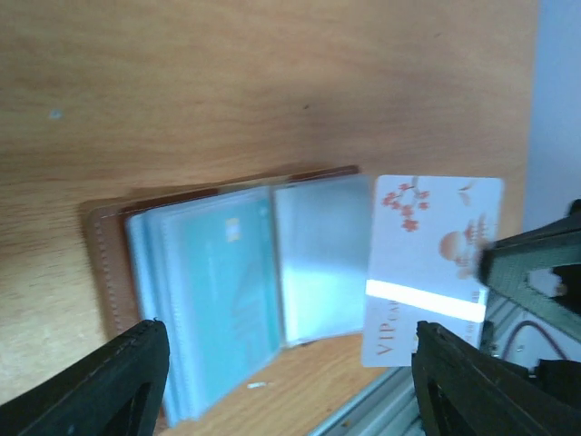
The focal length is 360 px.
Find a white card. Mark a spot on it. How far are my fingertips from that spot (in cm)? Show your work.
Where the fingertips would meet: at (289, 341), depth ≈ 9.5 cm
White card: at (434, 222), depth ≈ 14.5 cm
Ahead = object depth - fingertip depth = 14.5 - 9.5 = 5.0 cm
Right of the fingertips ≈ 5.9 cm
Down from the fingertips ≈ -3.1 cm
Distance = √(ahead² + right² + down²) = √(5.0² + 5.9² + (-3.1)²) = 8.3 cm
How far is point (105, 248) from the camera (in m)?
0.136
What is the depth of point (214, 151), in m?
0.166
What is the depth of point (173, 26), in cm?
14.6
